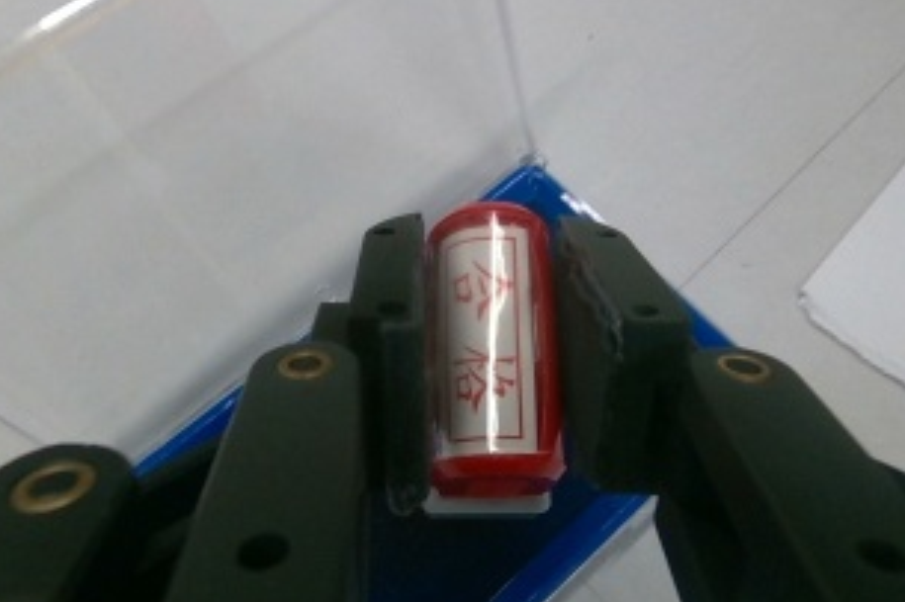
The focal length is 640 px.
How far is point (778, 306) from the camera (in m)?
0.175
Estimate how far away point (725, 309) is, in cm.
17.5
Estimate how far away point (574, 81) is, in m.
0.204
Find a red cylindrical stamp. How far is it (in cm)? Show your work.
Pixel: (494, 354)
Opposite edges: (491, 202), (499, 496)
Apparent size = sqrt((499 - 491)^2 + (496 - 202)^2) = 294 px
True size ≈ 4.9 cm
Depth = focal length * true size / apparent size = 640 * 4.9 / 294 = 10.7 cm
